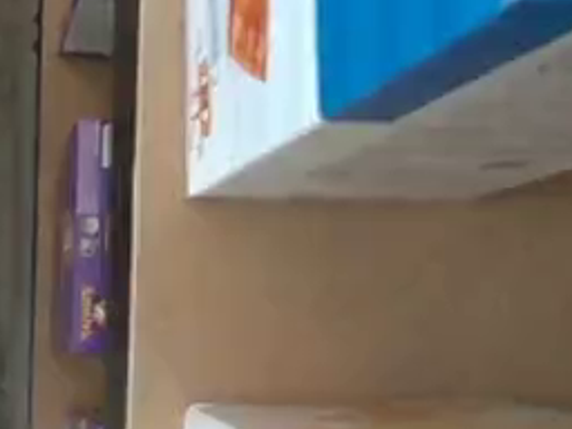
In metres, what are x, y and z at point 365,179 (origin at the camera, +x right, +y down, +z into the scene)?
(0.017, -0.007, 0.291)

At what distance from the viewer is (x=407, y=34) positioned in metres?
0.164

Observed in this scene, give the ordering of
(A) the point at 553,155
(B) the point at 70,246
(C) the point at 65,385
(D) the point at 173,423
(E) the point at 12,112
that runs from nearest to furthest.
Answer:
(A) the point at 553,155 < (D) the point at 173,423 < (B) the point at 70,246 < (C) the point at 65,385 < (E) the point at 12,112

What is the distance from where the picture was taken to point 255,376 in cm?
33.3

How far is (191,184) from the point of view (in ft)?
1.087

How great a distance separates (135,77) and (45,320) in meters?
0.647

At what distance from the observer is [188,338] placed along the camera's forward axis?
0.331m

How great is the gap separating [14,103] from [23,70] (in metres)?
0.027

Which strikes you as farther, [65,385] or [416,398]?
[65,385]

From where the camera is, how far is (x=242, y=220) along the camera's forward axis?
33.6 centimetres

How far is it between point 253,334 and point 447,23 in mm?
192

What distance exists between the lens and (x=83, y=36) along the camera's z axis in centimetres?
92.6

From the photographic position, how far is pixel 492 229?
349mm

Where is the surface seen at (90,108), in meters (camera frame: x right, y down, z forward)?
(-0.143, -0.078, 0.987)

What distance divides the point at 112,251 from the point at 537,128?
7.31 inches

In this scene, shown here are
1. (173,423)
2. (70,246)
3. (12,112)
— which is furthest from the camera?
(12,112)

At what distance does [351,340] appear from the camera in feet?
1.111

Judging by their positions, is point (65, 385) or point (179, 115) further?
point (65, 385)

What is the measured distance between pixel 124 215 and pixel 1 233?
27.62 inches

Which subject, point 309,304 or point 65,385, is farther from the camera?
point 65,385

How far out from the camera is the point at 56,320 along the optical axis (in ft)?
2.846

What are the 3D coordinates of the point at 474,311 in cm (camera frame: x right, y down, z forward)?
(4.9, 2.5, 34.6)

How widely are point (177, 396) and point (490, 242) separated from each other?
90 mm
